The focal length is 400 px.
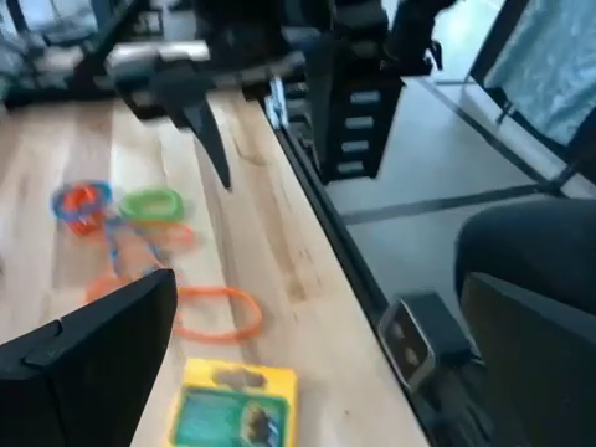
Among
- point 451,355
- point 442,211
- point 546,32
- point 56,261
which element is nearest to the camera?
point 451,355

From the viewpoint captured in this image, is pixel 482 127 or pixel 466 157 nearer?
pixel 466 157

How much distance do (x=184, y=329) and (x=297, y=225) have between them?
0.137 meters

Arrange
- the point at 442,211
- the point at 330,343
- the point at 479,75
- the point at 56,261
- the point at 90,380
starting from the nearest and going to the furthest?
the point at 90,380 < the point at 330,343 < the point at 56,261 < the point at 442,211 < the point at 479,75

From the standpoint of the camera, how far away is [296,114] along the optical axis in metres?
0.546

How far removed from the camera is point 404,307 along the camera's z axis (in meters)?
0.243

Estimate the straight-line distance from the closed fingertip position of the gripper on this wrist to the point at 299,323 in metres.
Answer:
0.188

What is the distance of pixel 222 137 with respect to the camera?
0.461 meters

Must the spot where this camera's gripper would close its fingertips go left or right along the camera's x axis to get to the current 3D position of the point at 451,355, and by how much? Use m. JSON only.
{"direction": "right", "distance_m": 0.078}

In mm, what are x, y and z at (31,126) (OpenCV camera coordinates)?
(-306, -112, 448)

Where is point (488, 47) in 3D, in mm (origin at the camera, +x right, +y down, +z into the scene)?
(1140, -1054, 2440)

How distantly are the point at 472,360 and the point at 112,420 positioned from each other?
20.5 cm

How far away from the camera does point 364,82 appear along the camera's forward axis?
591 millimetres

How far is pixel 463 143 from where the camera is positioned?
7.090 ft

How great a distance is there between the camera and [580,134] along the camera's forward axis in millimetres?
1901

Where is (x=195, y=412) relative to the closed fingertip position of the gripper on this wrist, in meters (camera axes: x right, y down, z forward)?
(-0.066, 0.089, 0.118)

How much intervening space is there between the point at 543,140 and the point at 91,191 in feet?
7.515

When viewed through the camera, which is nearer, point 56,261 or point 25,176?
point 56,261

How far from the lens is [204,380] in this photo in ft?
0.791

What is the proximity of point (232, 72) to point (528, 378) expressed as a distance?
24.2 cm

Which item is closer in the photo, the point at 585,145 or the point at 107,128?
the point at 107,128

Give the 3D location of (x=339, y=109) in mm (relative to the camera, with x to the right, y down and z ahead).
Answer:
(62, -172, 611)

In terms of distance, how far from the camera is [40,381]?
2.21 inches

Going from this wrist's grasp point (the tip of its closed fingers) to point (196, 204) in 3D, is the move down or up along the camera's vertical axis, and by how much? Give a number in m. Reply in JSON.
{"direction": "up", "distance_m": 0.038}

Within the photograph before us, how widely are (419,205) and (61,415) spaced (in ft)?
5.834

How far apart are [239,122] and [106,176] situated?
0.559 feet

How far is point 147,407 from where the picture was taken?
0.237 metres
